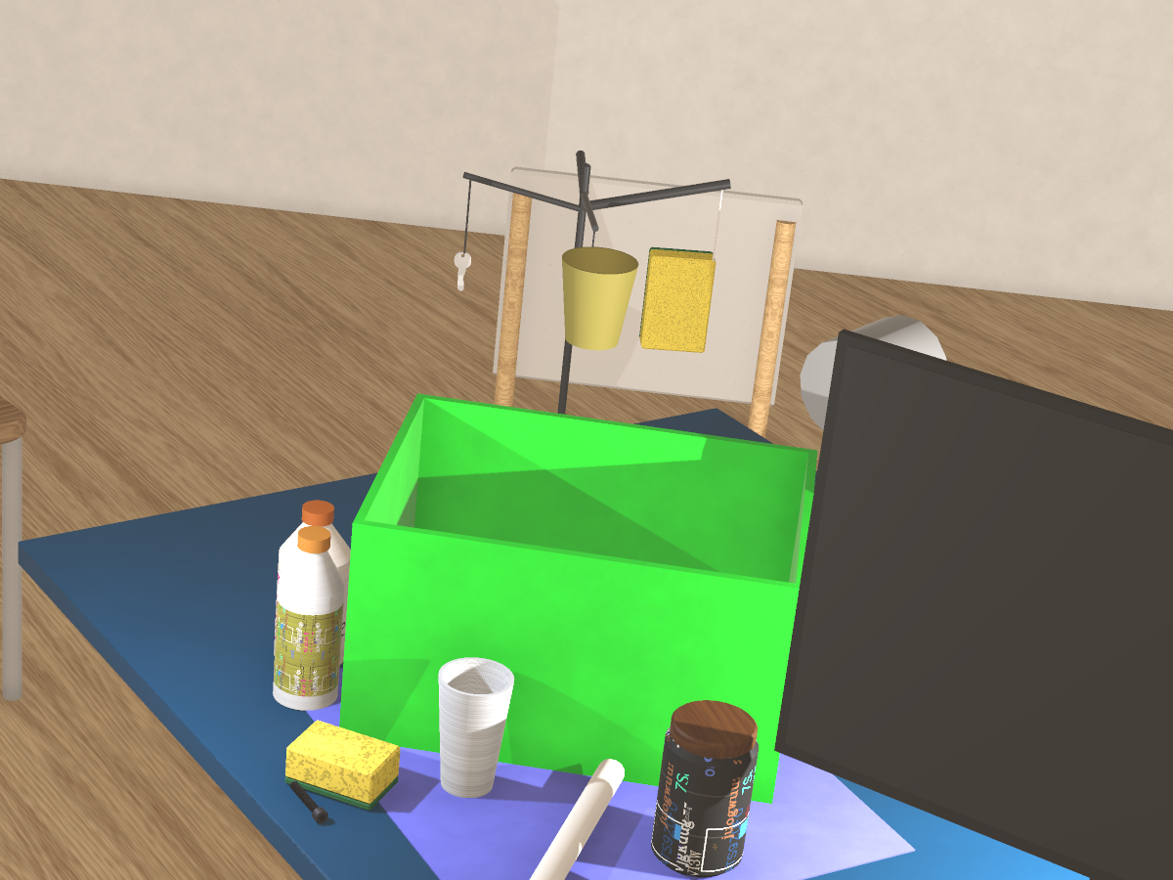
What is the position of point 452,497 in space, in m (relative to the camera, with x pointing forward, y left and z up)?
(2.369, 0.135, -0.058)

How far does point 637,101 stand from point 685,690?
11.644 feet

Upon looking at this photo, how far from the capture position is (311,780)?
206.5cm

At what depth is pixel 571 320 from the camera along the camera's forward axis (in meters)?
2.399

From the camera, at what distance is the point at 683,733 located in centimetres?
196.4

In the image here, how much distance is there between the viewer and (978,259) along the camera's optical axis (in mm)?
5601

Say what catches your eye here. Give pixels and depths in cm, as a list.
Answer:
- bolt (309, 803): 204.1 cm

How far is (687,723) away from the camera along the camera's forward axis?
1.979m

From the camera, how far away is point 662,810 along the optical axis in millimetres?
2001

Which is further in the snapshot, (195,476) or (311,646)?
(195,476)

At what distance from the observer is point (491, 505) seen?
2.367m

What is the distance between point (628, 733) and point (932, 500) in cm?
44.0

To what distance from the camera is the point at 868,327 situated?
234.1 centimetres

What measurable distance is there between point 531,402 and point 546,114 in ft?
3.383

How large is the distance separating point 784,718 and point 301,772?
43.5cm

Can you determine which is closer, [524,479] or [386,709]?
[386,709]

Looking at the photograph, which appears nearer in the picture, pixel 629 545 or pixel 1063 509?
pixel 1063 509

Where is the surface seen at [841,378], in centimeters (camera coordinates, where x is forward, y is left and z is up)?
(182.0, -19.7, 4.7)
